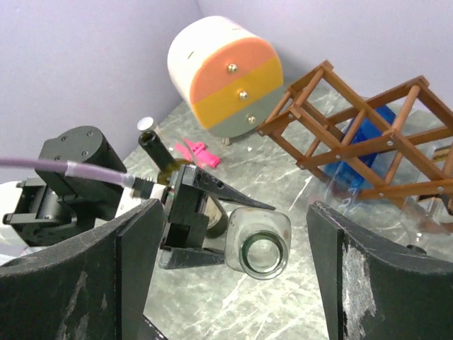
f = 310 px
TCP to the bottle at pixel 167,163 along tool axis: 238 mm
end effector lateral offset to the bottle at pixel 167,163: left: 121 mm
